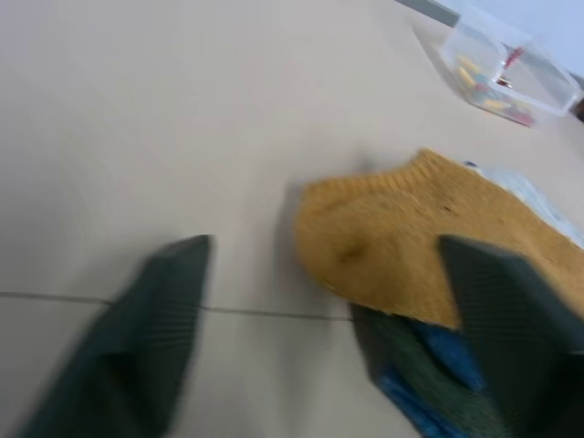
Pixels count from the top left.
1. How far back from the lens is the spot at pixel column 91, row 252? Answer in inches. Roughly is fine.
approximately 4in
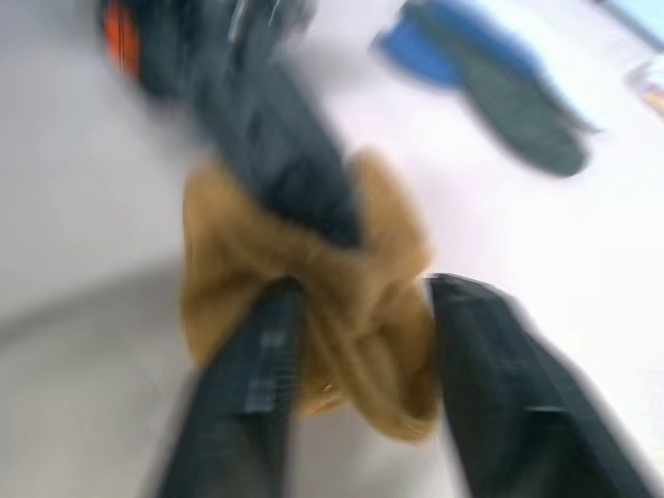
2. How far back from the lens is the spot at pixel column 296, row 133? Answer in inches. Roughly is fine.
approximately 4in
